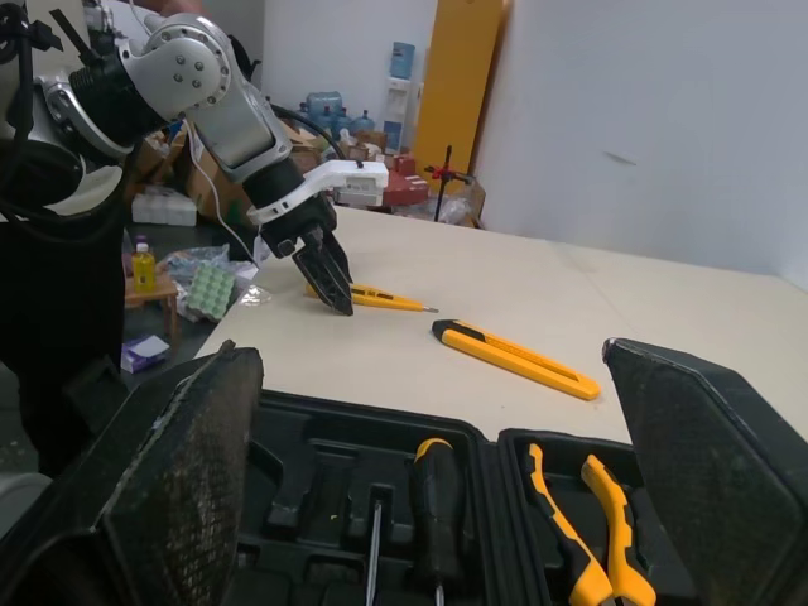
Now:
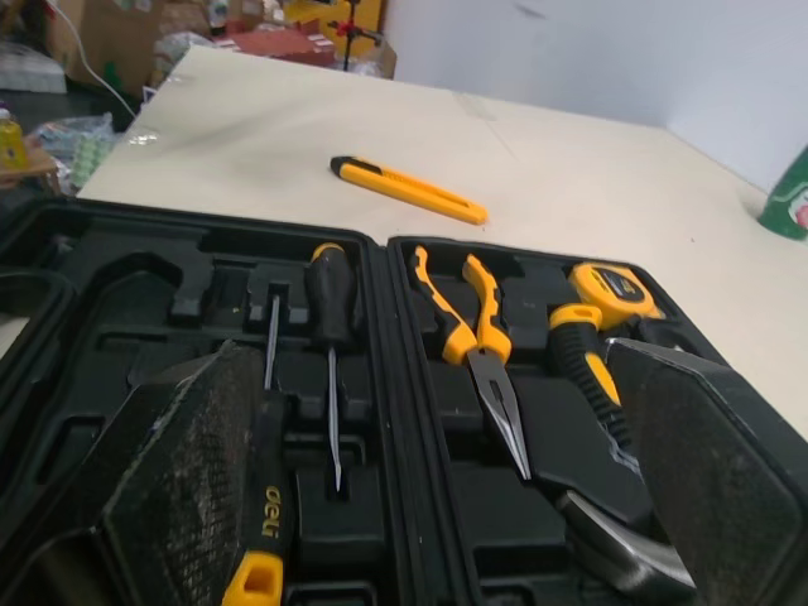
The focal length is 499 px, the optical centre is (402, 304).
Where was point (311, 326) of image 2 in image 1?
[416, 549]
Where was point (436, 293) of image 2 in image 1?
[557, 511]
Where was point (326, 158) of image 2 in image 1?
[428, 321]
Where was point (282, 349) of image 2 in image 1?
[384, 584]
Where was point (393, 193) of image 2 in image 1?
[496, 362]
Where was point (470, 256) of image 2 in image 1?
[590, 457]
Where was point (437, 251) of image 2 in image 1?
[552, 448]
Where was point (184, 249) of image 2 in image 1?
[286, 437]
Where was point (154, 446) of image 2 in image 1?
on the gripper
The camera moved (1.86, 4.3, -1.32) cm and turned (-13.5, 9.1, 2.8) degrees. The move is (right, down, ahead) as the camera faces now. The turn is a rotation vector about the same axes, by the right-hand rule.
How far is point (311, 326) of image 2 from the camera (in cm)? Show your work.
Same point in image 1: (416, 549)
Lens distortion: small
Corrected for the turn = (416, 549) rotated by (13.5, -9.1, -2.8) degrees = (346, 418)
Shift in y = 418 − 326 = 92 px
Pixels from centre = 418 − 304 = 114 px
Depth = (focal length × move down − pixels from centre × move ahead) / shift = (499 × 4.3 − 114 × (-1.32)) / 92 = (2145.7 − (-150.48)) / 92 = 2296.18 / 92 = 25.0 cm
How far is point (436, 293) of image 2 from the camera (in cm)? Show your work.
Same point in image 1: (557, 511)
Lens distortion: small
Corrected for the turn = (557, 511) rotated by (13.5, -9.1, -2.8) degrees = (473, 373)
Shift in y = 373 − 293 = 80 px
Pixels from centre = 373 − 304 = 69 px
Depth = (focal length × move down − pixels from centre × move ahead) / shift = (499 × 4.3 − 69 × (-1.32)) / 80 = (2145.7 − (-91.08)) / 80 = 2236.78 / 80 = 28.0 cm
